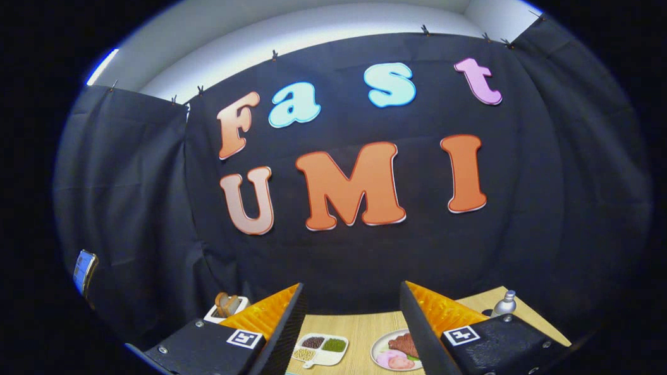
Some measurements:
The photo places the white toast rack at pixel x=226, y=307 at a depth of 46.0cm.
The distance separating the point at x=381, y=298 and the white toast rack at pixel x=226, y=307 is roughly 58.2cm.
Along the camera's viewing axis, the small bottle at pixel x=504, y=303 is 28.1cm out.
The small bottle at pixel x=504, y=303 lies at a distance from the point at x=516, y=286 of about 54.8cm.
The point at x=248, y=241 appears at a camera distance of 87.4cm.
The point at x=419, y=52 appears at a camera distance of 65.5cm.
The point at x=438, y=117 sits 63.9cm from the camera.
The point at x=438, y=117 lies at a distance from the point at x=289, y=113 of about 57.9cm.
